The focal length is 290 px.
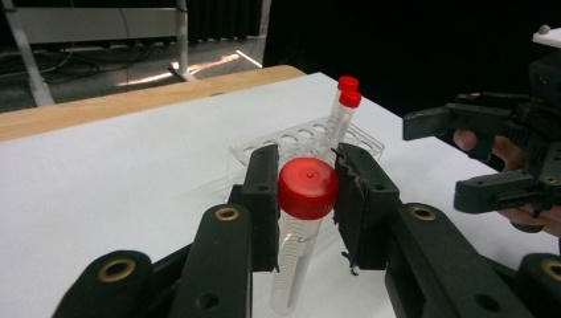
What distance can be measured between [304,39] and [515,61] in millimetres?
897

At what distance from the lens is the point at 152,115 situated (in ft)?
1.34

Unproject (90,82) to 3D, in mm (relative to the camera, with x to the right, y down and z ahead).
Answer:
(-1053, -426, 1581)

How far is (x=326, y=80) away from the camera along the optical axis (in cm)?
62.2

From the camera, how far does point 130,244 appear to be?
0.837 ft

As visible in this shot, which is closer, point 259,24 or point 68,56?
point 68,56

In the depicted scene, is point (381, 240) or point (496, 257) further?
point (496, 257)

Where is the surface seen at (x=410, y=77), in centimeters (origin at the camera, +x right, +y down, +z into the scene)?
(45.7, -28.9, 100.5)

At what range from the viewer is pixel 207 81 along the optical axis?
56.4cm

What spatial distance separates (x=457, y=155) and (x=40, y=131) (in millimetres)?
620

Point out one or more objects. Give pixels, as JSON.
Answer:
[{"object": "red-capped test tube", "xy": [299, 224]}]

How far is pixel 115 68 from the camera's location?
1.76m

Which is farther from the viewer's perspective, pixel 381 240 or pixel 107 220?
pixel 107 220

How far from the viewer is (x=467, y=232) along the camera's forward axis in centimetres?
34.6

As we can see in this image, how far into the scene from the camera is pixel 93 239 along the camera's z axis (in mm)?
252

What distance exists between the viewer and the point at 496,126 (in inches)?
9.08

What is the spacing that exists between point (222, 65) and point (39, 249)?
1989 millimetres

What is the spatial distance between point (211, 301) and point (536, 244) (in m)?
0.45
